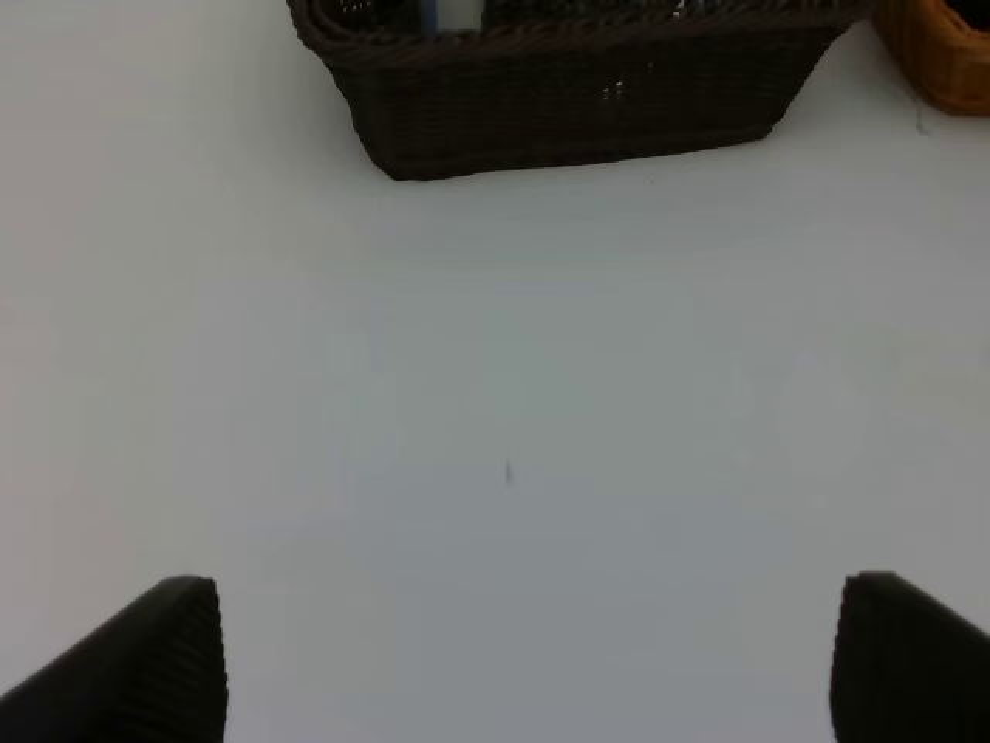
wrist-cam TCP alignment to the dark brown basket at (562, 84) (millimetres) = 29 right; 25 up
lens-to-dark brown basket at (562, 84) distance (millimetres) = 482
